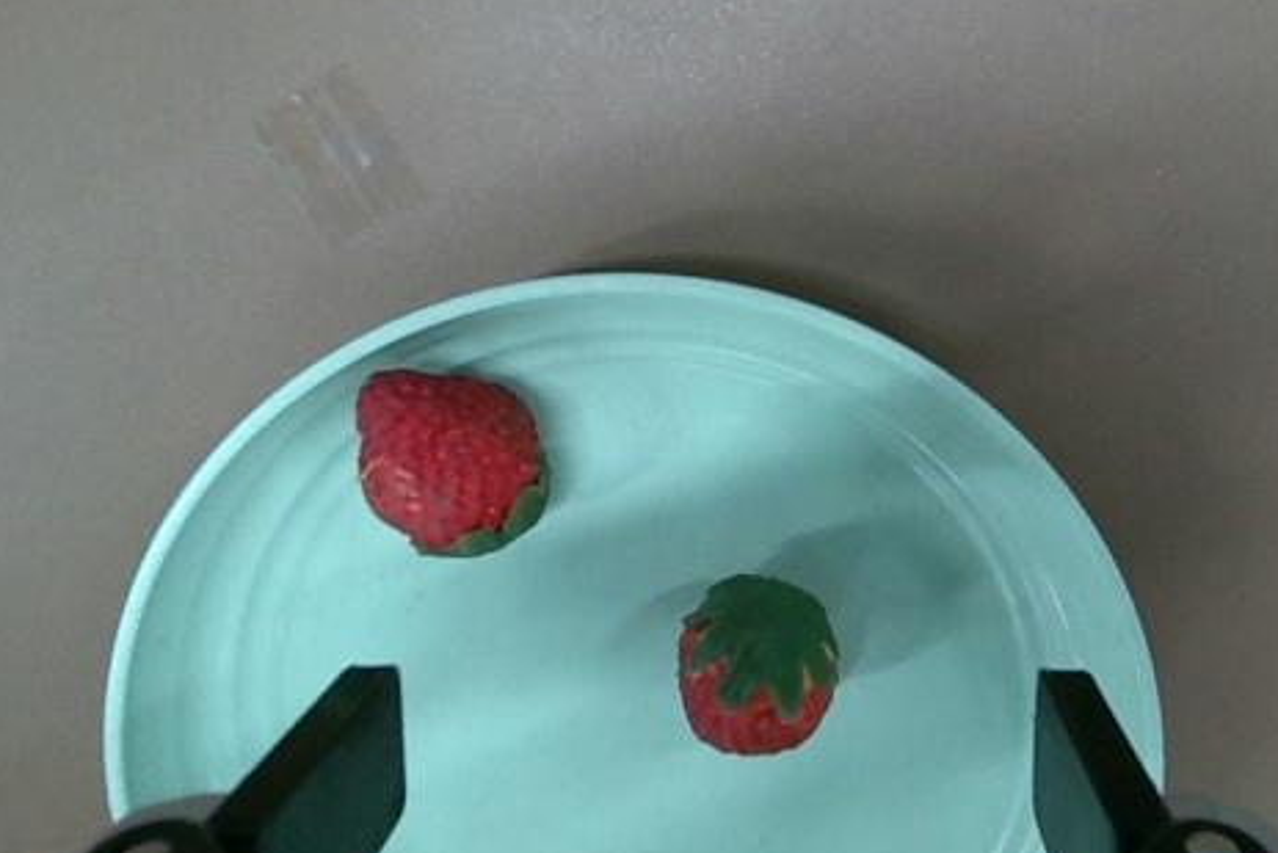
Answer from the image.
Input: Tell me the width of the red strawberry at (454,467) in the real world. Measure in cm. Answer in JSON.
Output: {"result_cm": 3.1}
